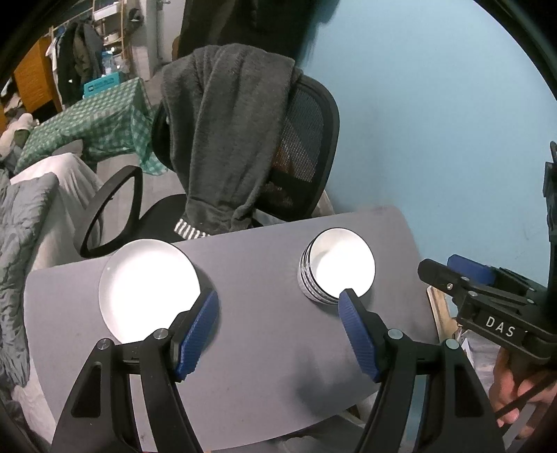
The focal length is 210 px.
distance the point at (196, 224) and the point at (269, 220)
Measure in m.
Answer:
approximately 0.213 meters
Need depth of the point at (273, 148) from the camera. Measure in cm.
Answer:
approximately 41.2 centimeters
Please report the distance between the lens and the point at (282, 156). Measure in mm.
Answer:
approximately 432 millimeters
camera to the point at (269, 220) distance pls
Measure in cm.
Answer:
approximately 63.2 centimeters
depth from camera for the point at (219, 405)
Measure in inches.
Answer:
approximately 9.7 inches
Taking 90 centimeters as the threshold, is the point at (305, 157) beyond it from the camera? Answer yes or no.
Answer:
no
